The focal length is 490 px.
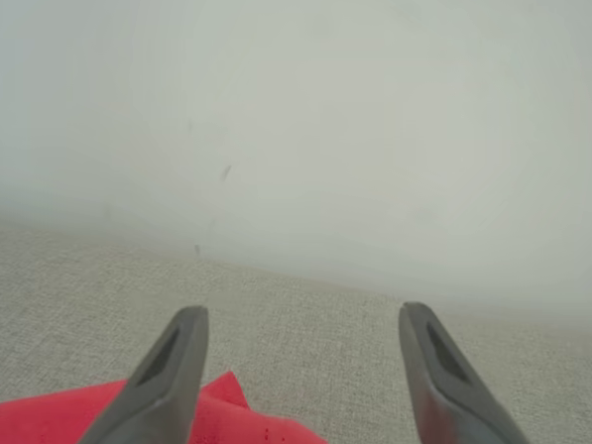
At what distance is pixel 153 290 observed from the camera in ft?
0.947

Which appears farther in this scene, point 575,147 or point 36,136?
point 36,136

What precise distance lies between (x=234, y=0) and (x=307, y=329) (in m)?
0.258

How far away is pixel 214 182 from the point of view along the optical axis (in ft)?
1.500

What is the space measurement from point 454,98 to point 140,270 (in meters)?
0.264

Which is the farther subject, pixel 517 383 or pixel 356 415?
pixel 517 383

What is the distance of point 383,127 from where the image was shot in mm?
405

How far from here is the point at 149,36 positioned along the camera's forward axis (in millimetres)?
412

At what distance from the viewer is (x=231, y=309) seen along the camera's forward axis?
0.906ft

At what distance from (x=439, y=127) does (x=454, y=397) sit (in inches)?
13.58

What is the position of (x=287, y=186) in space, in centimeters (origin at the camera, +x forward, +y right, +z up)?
(44.6, -0.6, 3.0)

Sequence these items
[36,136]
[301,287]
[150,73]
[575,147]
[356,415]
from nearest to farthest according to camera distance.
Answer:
1. [356,415]
2. [301,287]
3. [575,147]
4. [150,73]
5. [36,136]

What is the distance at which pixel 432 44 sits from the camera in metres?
0.371

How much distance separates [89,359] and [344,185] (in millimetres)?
266

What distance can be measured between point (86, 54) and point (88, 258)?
0.650 ft

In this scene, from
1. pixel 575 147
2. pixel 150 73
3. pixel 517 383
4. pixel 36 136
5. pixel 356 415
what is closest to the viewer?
pixel 356 415

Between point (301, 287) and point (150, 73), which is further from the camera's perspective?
point (150, 73)

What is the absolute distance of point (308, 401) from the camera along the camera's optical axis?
0.709 ft

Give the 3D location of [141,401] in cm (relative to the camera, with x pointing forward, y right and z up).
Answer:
(7.8, -2.6, -3.0)

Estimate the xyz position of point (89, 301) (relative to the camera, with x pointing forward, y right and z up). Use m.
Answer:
(0.273, -0.115, -0.045)

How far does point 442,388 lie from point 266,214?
386mm

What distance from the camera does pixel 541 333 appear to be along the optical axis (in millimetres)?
283

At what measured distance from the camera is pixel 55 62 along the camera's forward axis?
17.26 inches
